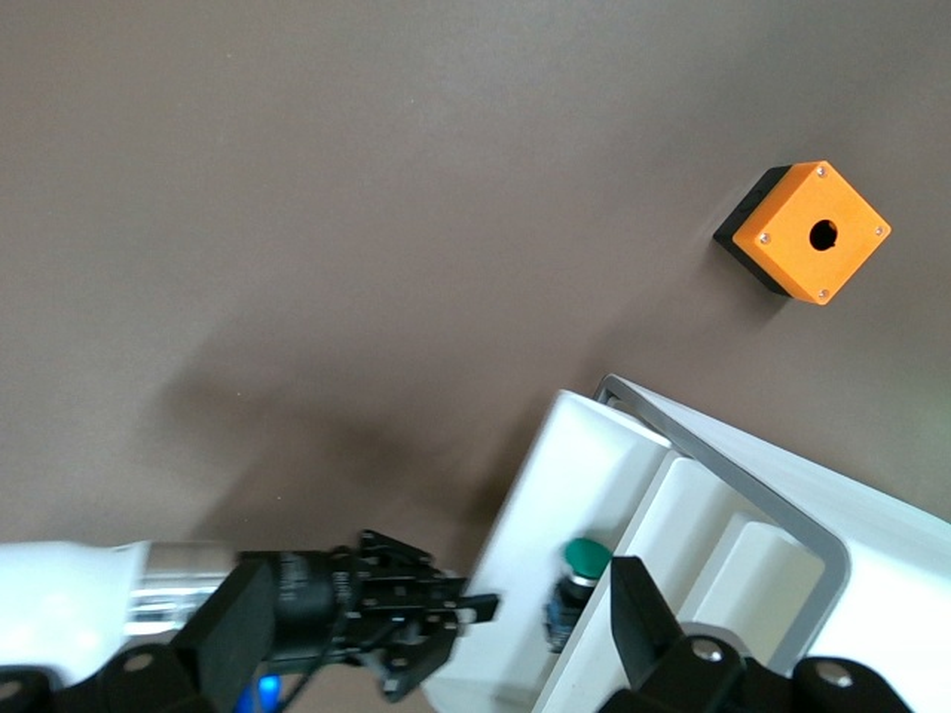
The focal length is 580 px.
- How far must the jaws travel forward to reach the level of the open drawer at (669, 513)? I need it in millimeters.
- To be level with the open drawer at (669, 513), the gripper must still advance 160 mm.
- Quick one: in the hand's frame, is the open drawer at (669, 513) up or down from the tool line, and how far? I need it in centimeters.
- For the arm to point straight at the open drawer at (669, 513), its up/down shift in gripper coordinates is 4.8 cm down.
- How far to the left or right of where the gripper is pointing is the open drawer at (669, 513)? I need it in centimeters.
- The left/right displacement of the open drawer at (669, 513) relative to the tool tip is 12.2 cm to the right.
